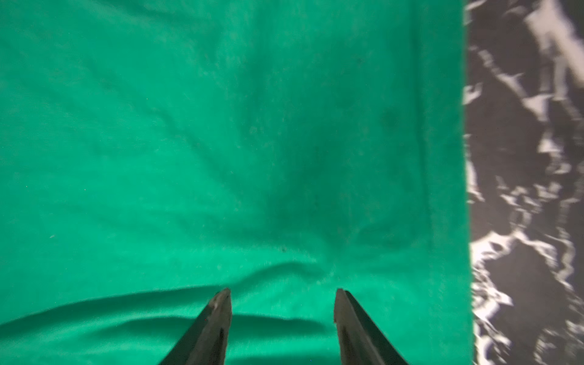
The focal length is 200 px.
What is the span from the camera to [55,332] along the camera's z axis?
158 millimetres

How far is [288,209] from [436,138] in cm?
8.6

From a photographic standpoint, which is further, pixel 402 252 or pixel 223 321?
pixel 402 252

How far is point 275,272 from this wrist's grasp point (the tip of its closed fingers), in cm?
3.5

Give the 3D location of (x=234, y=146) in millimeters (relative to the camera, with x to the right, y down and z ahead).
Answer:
(-28, -21, 117)

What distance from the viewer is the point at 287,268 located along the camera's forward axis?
0.128 meters

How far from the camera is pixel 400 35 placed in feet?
0.323

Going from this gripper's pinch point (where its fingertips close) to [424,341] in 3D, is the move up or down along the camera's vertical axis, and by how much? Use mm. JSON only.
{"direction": "down", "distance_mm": 40}

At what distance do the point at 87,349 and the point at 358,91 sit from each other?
261mm

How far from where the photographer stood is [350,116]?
0.108m

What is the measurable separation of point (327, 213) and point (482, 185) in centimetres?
8.2

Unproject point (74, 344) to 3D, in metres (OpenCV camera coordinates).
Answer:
(-0.167, 0.118, 0.162)

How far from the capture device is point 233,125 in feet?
0.378

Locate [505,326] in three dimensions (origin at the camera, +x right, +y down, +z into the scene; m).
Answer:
(0.131, 0.078, 0.121)

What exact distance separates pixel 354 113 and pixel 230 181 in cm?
7.8

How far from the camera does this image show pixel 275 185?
0.391 ft

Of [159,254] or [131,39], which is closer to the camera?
[131,39]

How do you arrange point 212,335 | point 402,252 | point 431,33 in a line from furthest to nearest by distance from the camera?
1. point 402,252
2. point 431,33
3. point 212,335

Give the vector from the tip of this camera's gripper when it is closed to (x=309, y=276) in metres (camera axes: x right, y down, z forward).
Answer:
(0.015, 0.002, 0.032)

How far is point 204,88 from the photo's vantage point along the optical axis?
11.3 cm

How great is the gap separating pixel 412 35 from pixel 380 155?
2.14 inches

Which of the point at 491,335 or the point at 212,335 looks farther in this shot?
the point at 491,335

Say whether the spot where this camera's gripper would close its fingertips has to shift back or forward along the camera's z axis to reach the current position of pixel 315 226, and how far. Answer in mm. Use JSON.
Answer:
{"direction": "forward", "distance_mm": 26}

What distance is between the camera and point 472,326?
0.402 feet

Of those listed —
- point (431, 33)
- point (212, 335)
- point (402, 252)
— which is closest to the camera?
point (212, 335)

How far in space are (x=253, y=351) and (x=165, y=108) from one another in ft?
0.520

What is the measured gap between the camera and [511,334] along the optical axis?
121 mm
